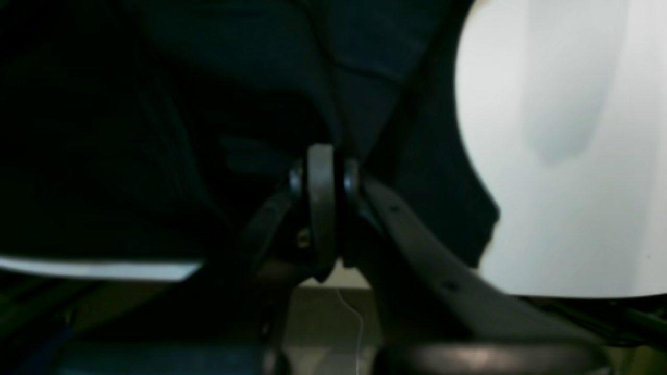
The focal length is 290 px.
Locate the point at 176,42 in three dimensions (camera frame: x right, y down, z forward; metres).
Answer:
(-0.077, -0.071, 0.139)

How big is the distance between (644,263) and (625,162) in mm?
80

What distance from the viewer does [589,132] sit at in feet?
0.657

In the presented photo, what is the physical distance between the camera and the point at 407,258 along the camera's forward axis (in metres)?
0.063

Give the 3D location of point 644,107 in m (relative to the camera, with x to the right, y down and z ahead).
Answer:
(0.234, -0.061, 0.211)

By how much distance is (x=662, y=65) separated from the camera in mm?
214

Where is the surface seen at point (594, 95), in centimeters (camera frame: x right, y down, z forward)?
(18.5, -6.6, 20.1)

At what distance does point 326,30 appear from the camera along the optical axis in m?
0.154

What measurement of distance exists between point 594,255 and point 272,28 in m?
0.263

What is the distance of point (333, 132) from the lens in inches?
6.11

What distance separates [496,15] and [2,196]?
0.940 feet

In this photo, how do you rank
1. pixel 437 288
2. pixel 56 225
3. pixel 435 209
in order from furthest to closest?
pixel 435 209
pixel 56 225
pixel 437 288

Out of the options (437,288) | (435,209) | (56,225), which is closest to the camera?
(437,288)

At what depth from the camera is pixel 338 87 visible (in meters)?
0.156

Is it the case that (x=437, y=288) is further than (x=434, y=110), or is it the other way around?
(x=434, y=110)

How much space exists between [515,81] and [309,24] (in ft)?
0.453

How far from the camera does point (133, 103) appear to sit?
136 millimetres

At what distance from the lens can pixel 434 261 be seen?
0.063 metres

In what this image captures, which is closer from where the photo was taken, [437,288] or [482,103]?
[437,288]

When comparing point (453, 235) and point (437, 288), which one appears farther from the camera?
point (453, 235)

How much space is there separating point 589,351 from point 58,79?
19.8 cm

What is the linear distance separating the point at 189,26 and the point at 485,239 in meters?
0.208

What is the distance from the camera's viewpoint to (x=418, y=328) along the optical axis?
0.060 m
